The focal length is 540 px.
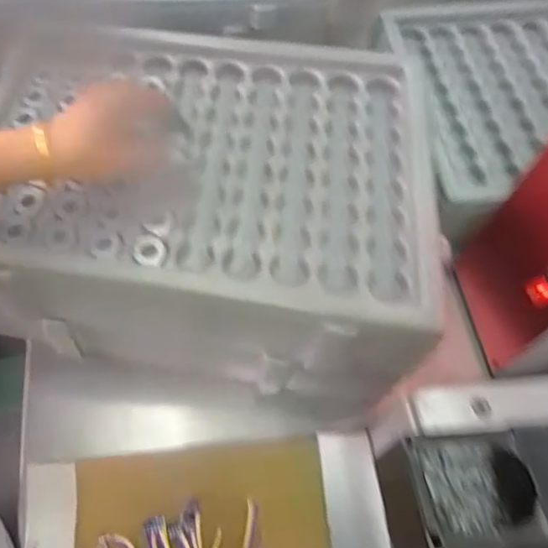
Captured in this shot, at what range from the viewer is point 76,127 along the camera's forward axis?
368mm

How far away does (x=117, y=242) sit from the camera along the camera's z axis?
1.338ft

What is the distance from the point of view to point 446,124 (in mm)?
615

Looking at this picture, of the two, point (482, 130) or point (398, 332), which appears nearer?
point (398, 332)

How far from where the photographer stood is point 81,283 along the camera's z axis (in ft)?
1.273

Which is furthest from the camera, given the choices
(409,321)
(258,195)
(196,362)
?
(196,362)

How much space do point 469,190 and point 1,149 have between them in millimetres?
425

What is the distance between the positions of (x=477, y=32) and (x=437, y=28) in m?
0.046

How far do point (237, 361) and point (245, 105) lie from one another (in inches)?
9.21

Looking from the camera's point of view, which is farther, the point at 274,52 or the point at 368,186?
the point at 274,52

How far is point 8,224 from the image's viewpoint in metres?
0.402

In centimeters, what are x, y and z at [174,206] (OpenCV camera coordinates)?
(-8.4, -5.7, 43.0)

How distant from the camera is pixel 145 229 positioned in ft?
1.355

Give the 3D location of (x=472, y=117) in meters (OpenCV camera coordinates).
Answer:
(0.206, -0.176, 0.634)

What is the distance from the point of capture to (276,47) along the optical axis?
20.67 inches

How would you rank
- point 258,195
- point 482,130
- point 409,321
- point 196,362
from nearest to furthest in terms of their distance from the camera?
point 409,321 < point 258,195 < point 196,362 < point 482,130

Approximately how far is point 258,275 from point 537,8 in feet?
1.817

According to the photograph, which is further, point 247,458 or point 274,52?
point 274,52

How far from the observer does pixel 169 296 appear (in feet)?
1.301

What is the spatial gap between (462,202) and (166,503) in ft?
1.224

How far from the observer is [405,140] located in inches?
20.12

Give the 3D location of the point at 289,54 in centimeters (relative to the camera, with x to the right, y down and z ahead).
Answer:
(1.0, -21.6, 52.7)

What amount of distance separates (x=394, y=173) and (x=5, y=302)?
0.349 metres
